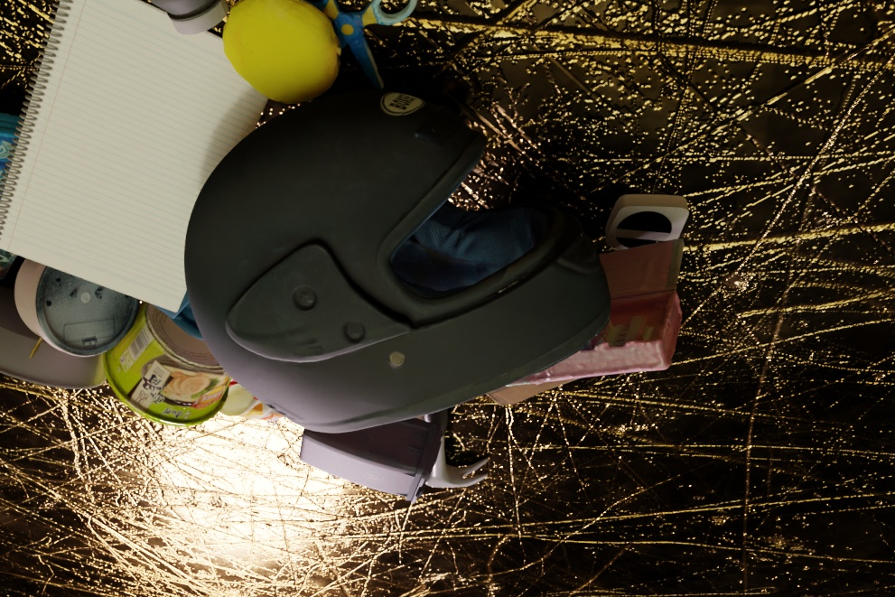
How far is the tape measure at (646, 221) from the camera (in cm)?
75.1
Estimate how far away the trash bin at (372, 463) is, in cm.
101.6
